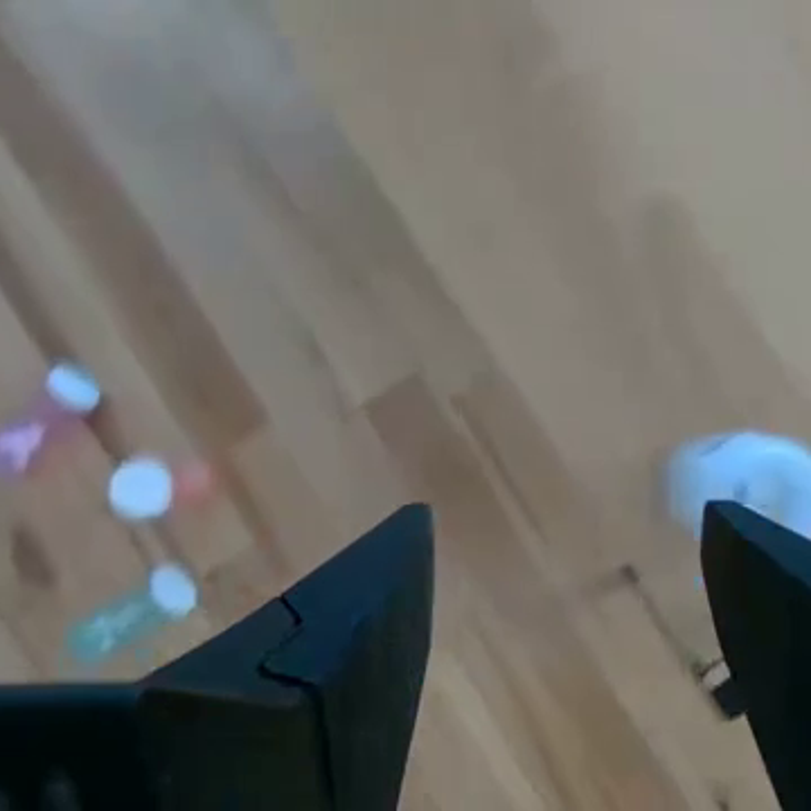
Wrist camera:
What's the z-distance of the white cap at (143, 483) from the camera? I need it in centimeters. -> 33.3 cm
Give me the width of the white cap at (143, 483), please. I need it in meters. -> 0.027 m
